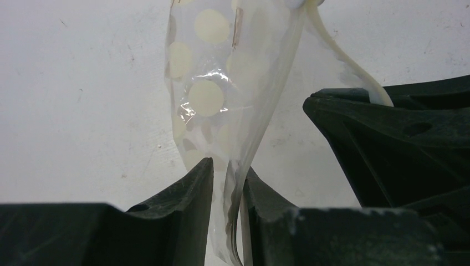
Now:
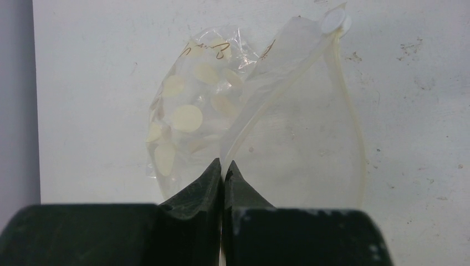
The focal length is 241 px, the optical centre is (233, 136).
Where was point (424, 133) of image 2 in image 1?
hidden
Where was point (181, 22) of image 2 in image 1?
[121, 43]
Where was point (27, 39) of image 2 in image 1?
out of view
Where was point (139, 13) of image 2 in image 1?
[76, 40]
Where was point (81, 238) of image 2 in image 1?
on the gripper
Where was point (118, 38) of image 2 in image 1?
[58, 67]
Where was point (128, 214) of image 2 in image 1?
on the gripper
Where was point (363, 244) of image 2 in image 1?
on the gripper
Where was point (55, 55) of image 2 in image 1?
out of view
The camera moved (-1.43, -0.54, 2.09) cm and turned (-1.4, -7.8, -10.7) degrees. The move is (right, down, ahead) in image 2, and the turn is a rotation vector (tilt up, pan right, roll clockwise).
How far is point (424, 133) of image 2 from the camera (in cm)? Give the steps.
Same point in image 1: hidden, so can't triangulate
Depth ≈ 30.0 cm
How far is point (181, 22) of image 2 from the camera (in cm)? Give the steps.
Same point in image 1: (121, 43)
Lens distortion: small
Corrected for the turn = (121, 43) rotated by (1.4, 7.8, 10.7) degrees = (176, 25)
Shift in x = 176 − 181 = -5 px, too small to triangulate
Depth ≈ 37.2 cm
